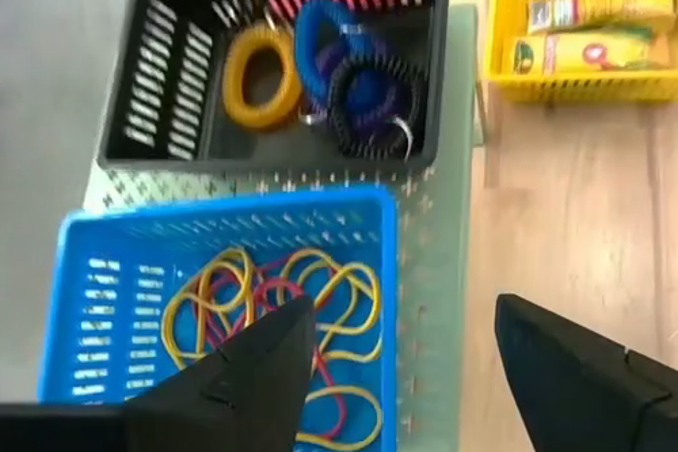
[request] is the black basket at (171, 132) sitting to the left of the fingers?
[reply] Yes.
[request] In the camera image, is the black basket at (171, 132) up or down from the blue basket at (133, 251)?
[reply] up
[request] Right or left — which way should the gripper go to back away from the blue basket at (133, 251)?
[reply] right
